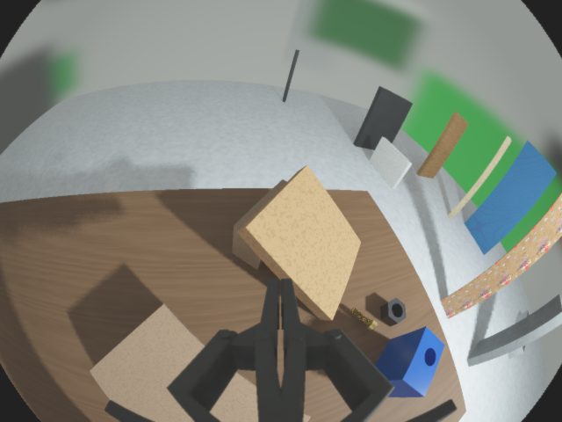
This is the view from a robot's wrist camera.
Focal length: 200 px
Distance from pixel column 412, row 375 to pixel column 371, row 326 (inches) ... 4.0 in
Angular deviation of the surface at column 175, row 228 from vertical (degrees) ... 90 deg
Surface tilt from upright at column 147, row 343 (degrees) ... 90 deg
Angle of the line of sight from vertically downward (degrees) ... 45 deg
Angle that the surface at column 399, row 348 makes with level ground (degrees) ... 90 deg
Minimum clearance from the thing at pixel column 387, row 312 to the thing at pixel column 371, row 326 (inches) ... 0.7 in
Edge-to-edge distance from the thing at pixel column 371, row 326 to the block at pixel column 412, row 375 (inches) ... 1.6 in
